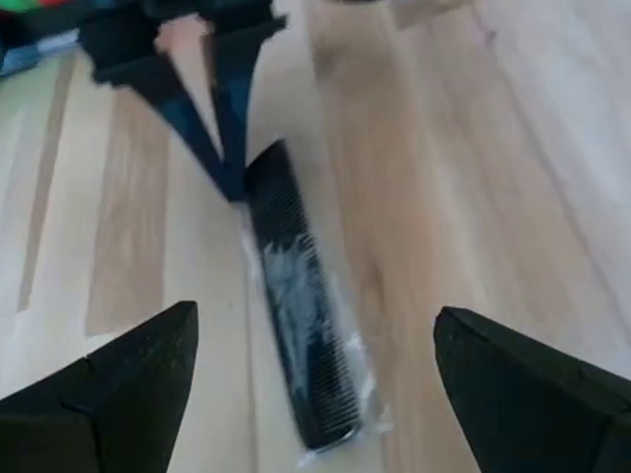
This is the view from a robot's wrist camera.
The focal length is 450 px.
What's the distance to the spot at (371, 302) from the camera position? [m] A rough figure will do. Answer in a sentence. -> The spot at (371, 302) sits 0.17 meters from the camera.
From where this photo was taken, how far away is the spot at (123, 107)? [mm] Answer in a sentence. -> Relative to the camera, the spot at (123, 107) sits at a depth of 277 millimeters.
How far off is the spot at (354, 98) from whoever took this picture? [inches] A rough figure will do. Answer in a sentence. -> The camera is separated from the spot at (354, 98) by 8 inches.
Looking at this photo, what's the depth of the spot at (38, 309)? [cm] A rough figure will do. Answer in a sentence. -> The camera sees the spot at (38, 309) at a depth of 23 centimeters.
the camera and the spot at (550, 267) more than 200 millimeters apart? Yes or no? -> no
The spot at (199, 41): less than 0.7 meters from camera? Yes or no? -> yes
